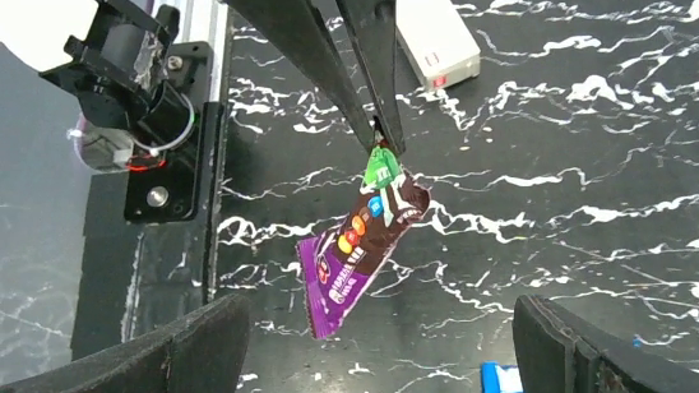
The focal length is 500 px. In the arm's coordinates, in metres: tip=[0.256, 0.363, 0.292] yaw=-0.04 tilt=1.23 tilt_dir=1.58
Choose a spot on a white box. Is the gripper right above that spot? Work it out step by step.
White box: pixel (440, 47)
Going straight down, the gripper lands at: (429, 382)
Gap right in the picture ≈ 0.018 m
Gap up in the picture ≈ 0.291 m
Picture right, in the arm's axes = (cos(yaw), sin(yaw)) = (cos(-0.04), sin(-0.04)) = (0.999, -0.040)
Picture up, in the arm's axes = (-sin(yaw), cos(yaw)) = (0.040, 0.999)
Move = gap right * picture right + gap up * picture up = 0.018 * (0.999, -0.040) + 0.291 * (0.040, 0.999) = (0.030, 0.290) m
New position = tip + move = (0.256, 0.363) + (0.030, 0.290) = (0.286, 0.653) m
Length of the move = sqrt(0.030^2 + 0.290^2) = 0.292 m
Lined up (within 0.02 m)? 0.292 >= 0.02, so no
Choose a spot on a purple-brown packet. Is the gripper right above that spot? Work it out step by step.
Purple-brown packet: pixel (341, 260)
Going straight down, the gripper lands at: (429, 382)
Gap right in the picture ≈ -0.032 m
Gap up in the picture ≈ 0.042 m
Picture right, in the arm's axes = (cos(yaw), sin(yaw)) = (cos(-0.04), sin(-0.04)) = (0.999, -0.040)
Picture up, in the arm's axes = (-sin(yaw), cos(yaw)) = (0.040, 0.999)
Move = gap right * picture right + gap up * picture up = -0.032 * (0.999, -0.040) + 0.042 * (0.040, 0.999) = (-0.030, 0.043) m
New position = tip + move = (0.256, 0.363) + (-0.030, 0.043) = (0.226, 0.406) m
Length of the move = sqrt((-0.030)^2 + 0.043^2) = 0.052 m
Lined up (within 0.02 m)? 0.052 >= 0.02, so no
